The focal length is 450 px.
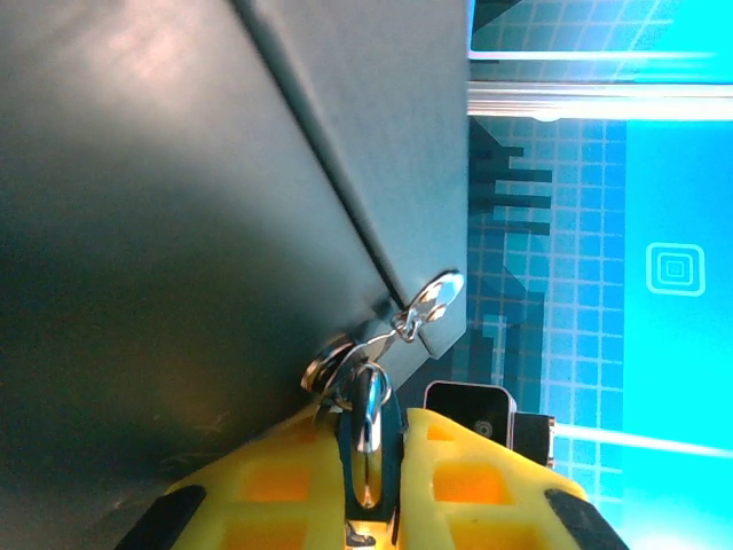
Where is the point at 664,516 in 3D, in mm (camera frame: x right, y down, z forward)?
(389, 315, 575)

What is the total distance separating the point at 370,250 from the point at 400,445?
0.033 metres

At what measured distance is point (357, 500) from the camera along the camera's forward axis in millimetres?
66

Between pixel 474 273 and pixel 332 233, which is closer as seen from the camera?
pixel 332 233

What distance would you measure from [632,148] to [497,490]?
780 mm

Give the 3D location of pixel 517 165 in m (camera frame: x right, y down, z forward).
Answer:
(0.245, -0.177, 0.724)

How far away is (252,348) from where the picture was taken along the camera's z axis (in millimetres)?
64

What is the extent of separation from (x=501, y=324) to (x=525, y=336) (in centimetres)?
3.8

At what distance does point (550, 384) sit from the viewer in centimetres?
64.1

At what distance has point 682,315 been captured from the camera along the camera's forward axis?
62.8cm

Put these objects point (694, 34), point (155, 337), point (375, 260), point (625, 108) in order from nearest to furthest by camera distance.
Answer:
point (155, 337)
point (375, 260)
point (694, 34)
point (625, 108)

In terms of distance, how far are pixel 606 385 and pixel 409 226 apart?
0.658 metres

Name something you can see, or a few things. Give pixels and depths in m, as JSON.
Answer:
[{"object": "dark grey box", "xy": [173, 229], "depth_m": 0.045}]

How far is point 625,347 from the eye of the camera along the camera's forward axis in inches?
24.88

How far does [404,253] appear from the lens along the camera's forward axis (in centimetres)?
8.7

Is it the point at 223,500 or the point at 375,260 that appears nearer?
the point at 223,500

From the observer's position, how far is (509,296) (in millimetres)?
680

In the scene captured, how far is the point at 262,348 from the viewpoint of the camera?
0.216 ft
